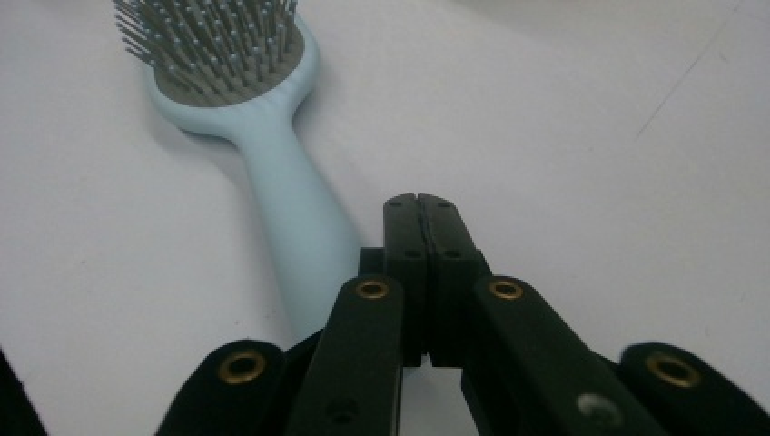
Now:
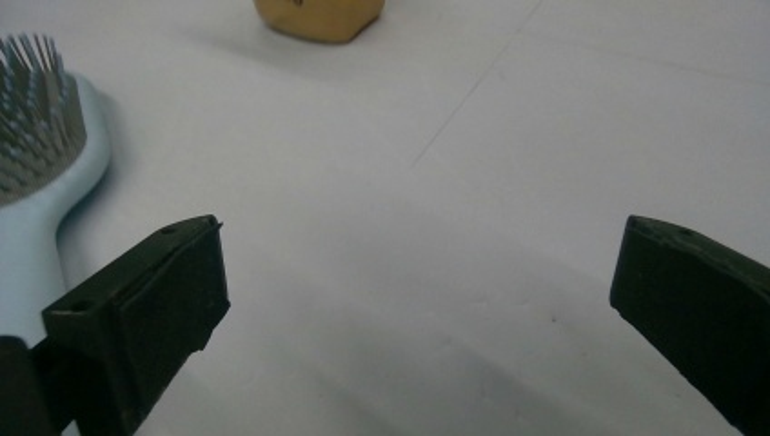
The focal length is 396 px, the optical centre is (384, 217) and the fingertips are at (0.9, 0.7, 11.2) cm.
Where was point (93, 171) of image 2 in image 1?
[314, 80]
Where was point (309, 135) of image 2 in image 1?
[517, 86]
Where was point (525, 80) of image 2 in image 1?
[750, 66]
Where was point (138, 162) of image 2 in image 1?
[340, 82]
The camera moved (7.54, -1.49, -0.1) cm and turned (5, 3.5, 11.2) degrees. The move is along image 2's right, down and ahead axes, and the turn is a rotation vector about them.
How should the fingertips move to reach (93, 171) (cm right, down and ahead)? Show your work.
Same point in image 1: (314, 80)
Lens distortion: small
With the camera's turn undone = (314, 80) rotated by (-5, -3.5, -11.2) degrees = (269, 134)
Shift in x = 269 − 93 = 176 px
Pixels from centre = 269 − 384 = -115 px
Depth = (focal length × move right − pixels from centre × move ahead) ÷ shift = (396 × 7.54 − (-115) × (-0.1)) ÷ 176 = (2985.84 − 11.5) ÷ 176 = 2974.34 ÷ 176 = 16.9 cm
Right of the camera = (x − centre x) × depth ÷ focal length = (93 − 384) × 16.9 ÷ 396 = -12.4 cm
Down from the camera = (y − centre y) × depth ÷ focal length = (171 − 217) × 16.9 ÷ 396 = -2.0 cm
From the fingertips = (right, down, depth) − fingertips = (-12.4, -2.0, 16.9) − (0.9, 0.7, 11.2) = (-13.3, -2.7, 5.7) cm
Is that point where the fingertips would close? no
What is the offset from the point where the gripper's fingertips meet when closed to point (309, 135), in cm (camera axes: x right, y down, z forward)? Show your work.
Same point in image 1: (517, 86)
Lens distortion: small
With the camera's turn undone = (517, 86) rotated by (-5, -3.5, -11.2) degrees = (464, 105)
Shift in x = 464 − 309 = 155 px
Pixels from centre = 464 − 384 = 80 px
Depth = (focal length × move right − pixels from centre × move ahead) ÷ shift = (396 × 7.54 − 80 × (-0.1)) ÷ 155 = (2985.84 − (-8)) ÷ 155 = 2993.84 ÷ 155 = 19.3 cm
Right of the camera = (x − centre x) × depth ÷ focal length = (309 − 384) × 19.3 ÷ 396 = -3.7 cm
Down from the camera = (y − centre y) × depth ÷ focal length = (135 − 217) × 19.3 ÷ 396 = -4.0 cm
From the fingertips = (right, down, depth) − fingertips = (-3.7, -4.0, 19.3) − (0.9, 0.7, 11.2) = (-4.6, -4.7, 8.1) cm
Is that point where the fingertips would close? no
